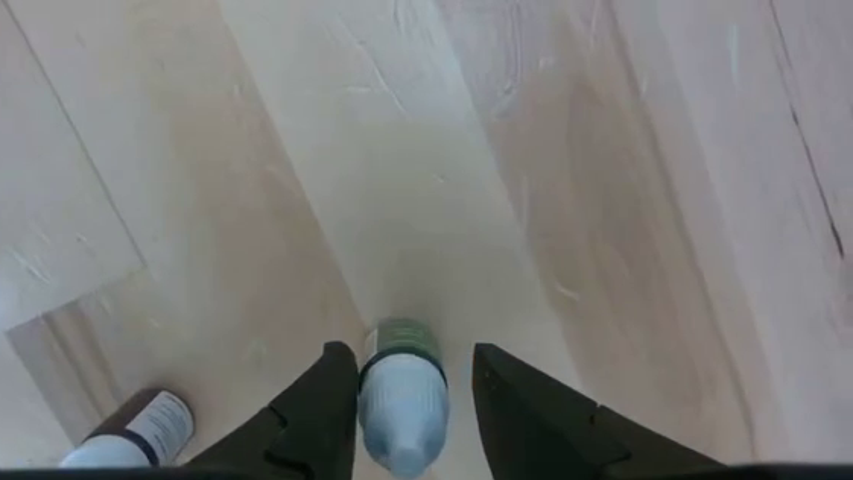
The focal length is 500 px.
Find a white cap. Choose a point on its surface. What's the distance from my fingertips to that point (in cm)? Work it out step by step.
Where the fingertips would meet: pixel (415, 360), depth ≈ 10.9 cm
White cap: pixel (405, 388), depth ≈ 9.2 cm
Forward = object depth − fingertip depth = 9.2 − 10.9 = -1.7 cm
Right of the fingertips ≈ -0.4 cm
Down from the fingertips ≈ 0.2 cm
Total distance = √(forward² + right² + down²) = √((-1.7)² + (-0.4)² + 0.2²) = 1.8 cm
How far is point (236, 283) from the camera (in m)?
0.123
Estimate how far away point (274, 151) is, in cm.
11.6
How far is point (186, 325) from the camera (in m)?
0.126
